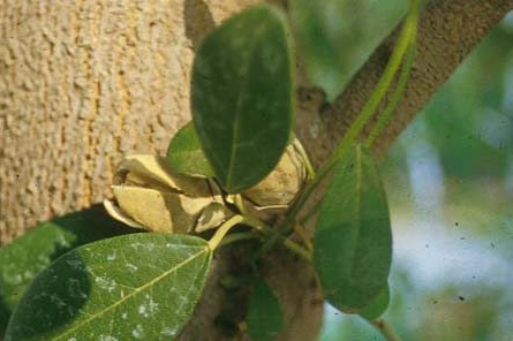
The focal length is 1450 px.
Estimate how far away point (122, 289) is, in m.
0.454
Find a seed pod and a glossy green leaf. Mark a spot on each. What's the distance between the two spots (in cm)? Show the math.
Seed pod: at (164, 197), depth ~ 47.2 cm
Glossy green leaf: at (103, 312), depth ~ 45.3 cm
Gap in the image plane ~ 4.1 cm
Depth gap = 47.2 - 45.3 = 1.9 cm
Total distance = sqrt(gap in the image plane**2 + depth gap**2) = sqrt(4.1**2 + 1.9**2) = 4.5 cm
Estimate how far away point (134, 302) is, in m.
0.453
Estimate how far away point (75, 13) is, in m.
0.515
